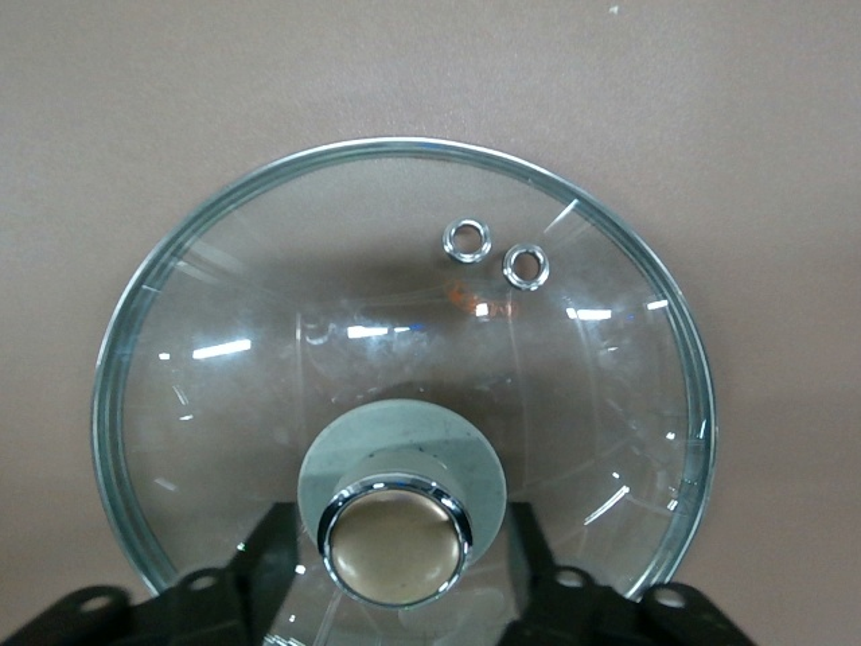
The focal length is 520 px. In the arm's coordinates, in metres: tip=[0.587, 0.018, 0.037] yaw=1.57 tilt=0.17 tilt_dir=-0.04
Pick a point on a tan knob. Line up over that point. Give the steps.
Tan knob: pixel (396, 545)
Where the gripper would land: (401, 526)
Error right in the picture: about 0.000 m
Error up in the picture: about 0.007 m, ignoring height (the point only appears below the landing spot because of the viewpoint)
Picture right, in the arm's axes = (cos(yaw), sin(yaw)) = (cos(1.57), sin(1.57)) = (0.001, 1.000)
Picture up, in the arm's axes = (-sin(yaw), cos(yaw)) = (-1.000, 0.001)
Move = error right * picture right + error up * picture up = 0.000 * (0.001, 1.000) + 0.007 * (-1.000, 0.001) = (-0.007, 0.000) m
New position = tip + move = (0.587, 0.018) + (-0.007, 0.000) = (0.580, 0.018) m
Distance to move = sqrt((-0.007)^2 + 0.000^2) = 0.007 m
Lined up before the move (within 0.02 m)? 0.007 < 0.02, so yes
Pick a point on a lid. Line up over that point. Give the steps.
Lid: pixel (405, 310)
Where the gripper would land: (401, 526)
Error right in the picture: about 0.001 m
Error up in the picture: about 0.060 m
Picture right, in the arm's axes = (cos(yaw), sin(yaw)) = (cos(1.57), sin(1.57)) = (0.001, 1.000)
Picture up, in the arm's axes = (-sin(yaw), cos(yaw)) = (-1.000, 0.001)
Move = error right * picture right + error up * picture up = 0.001 * (0.001, 1.000) + 0.060 * (-1.000, 0.001) = (-0.060, 0.001) m
New position = tip + move = (0.587, 0.018) + (-0.060, 0.001) = (0.527, 0.019) m
Distance to move = sqrt((-0.060)^2 + 0.001^2) = 0.060 m
Lined up before the move (within 0.02 m)? 0.060 >= 0.02, so no
